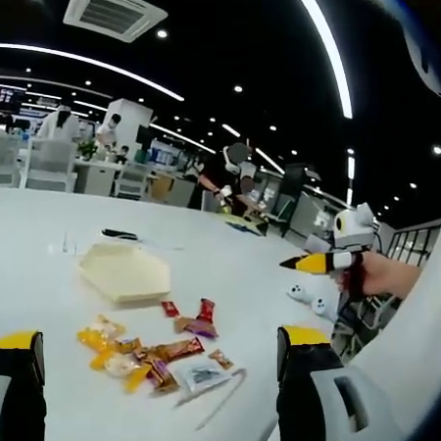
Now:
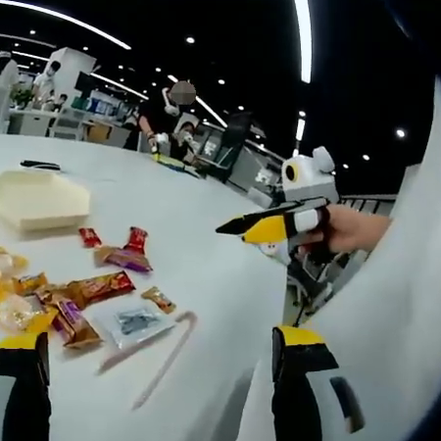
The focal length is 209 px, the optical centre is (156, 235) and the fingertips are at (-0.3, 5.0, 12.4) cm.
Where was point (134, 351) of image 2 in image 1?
[200, 394]
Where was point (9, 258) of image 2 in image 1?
[112, 326]
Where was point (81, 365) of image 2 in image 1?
[163, 401]
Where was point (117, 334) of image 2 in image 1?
[190, 382]
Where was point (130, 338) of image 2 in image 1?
[199, 385]
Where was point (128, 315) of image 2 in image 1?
[199, 369]
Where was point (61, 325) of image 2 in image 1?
[153, 375]
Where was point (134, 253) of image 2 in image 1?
[205, 322]
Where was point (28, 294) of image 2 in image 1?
[127, 352]
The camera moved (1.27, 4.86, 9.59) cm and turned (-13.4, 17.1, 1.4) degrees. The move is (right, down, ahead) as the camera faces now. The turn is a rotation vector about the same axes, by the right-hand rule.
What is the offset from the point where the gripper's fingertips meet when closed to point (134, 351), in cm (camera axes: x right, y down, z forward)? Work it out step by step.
Same point in image 1: (200, 394)
Lens distortion: too large to triangulate
Depth ≈ 18.5 cm
Right of the camera ≈ -2.3 cm
Down from the camera ≈ 11.7 cm
Offset = (right, down, depth) - fingertips = (-2.3, 11.7, 18.5) - (-0.3, 5.0, 12.4) = (-2.0, 6.7, 6.1) cm
Between the fingers? no
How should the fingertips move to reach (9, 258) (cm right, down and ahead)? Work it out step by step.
Same point in image 1: (112, 326)
Lens distortion: too large to triangulate
Depth ≈ 19.3 cm
Right of the camera ≈ -16.8 cm
Down from the camera ≈ 2.6 cm
Offset = (right, down, depth) - fingertips = (-16.8, 2.6, 19.3) - (-0.3, 5.0, 12.4) = (-16.5, -2.4, 6.9) cm
Between the fingers? no
